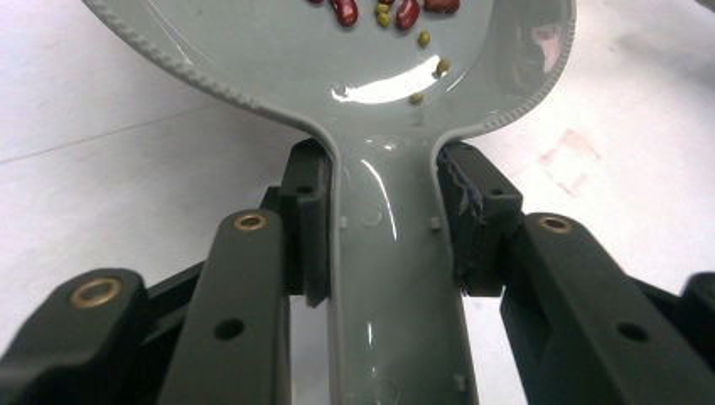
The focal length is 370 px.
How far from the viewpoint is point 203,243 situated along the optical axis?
0.132m

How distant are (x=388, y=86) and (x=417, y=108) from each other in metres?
0.012

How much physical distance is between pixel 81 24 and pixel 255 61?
4.13 inches

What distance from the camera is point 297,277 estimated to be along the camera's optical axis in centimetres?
8.3

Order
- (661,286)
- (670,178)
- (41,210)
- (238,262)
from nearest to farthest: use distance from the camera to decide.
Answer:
(238,262) < (41,210) < (661,286) < (670,178)

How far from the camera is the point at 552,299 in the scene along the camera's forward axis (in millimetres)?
61

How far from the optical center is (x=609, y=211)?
7.85 inches

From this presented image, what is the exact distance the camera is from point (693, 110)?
0.877 feet

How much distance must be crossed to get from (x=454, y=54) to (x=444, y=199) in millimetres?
72

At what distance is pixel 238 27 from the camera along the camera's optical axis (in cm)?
11.0

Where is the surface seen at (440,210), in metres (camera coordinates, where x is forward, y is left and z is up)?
(0.092, -0.021, -0.002)

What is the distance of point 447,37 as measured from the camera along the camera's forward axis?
139 mm

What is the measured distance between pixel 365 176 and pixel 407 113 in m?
0.038

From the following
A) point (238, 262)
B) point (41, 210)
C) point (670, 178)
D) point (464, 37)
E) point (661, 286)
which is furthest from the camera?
point (670, 178)

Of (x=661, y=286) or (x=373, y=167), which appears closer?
(x=373, y=167)

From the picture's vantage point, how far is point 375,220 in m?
0.090

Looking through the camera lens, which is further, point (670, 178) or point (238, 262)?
point (670, 178)

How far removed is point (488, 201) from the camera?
7.5 cm

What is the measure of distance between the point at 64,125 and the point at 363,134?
116 millimetres

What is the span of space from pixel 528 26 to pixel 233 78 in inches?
4.21

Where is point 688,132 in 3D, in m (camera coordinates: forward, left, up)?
(0.254, -0.233, 0.049)

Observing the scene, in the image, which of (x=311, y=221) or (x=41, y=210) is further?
(x=41, y=210)

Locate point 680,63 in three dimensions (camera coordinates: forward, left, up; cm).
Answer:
(29.1, -26.1, 11.1)
